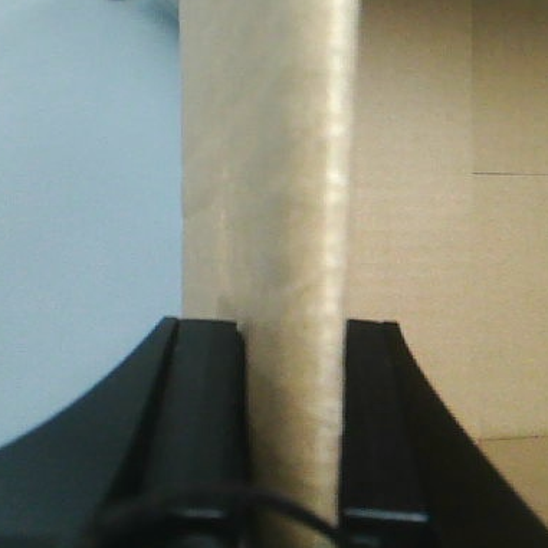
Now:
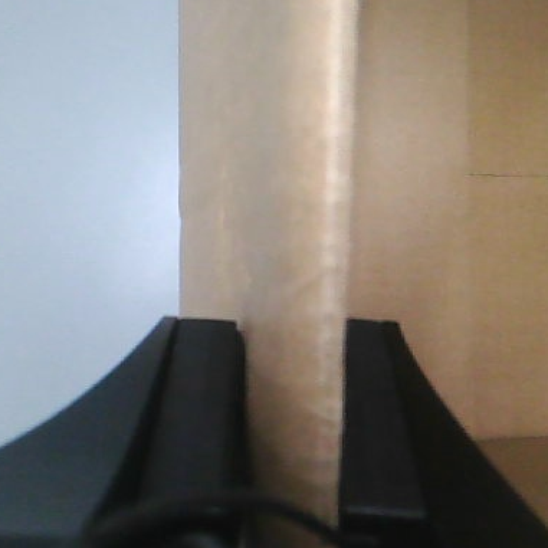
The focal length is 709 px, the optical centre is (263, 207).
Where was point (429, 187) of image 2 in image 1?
[433, 187]
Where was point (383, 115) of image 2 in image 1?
[387, 115]
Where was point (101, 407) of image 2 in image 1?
on the gripper
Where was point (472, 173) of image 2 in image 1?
[476, 173]
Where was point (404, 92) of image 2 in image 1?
[408, 92]
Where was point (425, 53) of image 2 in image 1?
[429, 53]
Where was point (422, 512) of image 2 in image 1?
on the gripper
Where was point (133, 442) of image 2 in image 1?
on the gripper
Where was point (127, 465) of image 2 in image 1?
on the gripper
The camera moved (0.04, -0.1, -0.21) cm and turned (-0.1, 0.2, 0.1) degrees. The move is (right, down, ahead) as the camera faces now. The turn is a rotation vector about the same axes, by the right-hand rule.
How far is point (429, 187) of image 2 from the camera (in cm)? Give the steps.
In image 1: (433, 187)
Lens distortion: small
Corrected for the turn = (433, 187) rotated by (0.1, -0.2, -0.1) degrees = (430, 185)
Shift in y = 185 - 187 = -2 px, too small to triangulate
Depth ≈ 34.9 cm
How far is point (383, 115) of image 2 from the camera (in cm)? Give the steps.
In image 1: (387, 115)
Lens distortion: small
Corrected for the turn = (387, 115) rotated by (0.1, -0.2, -0.1) degrees = (384, 114)
Shift in x = 384 - 383 = 1 px, too small to triangulate
Depth ≈ 35.1 cm
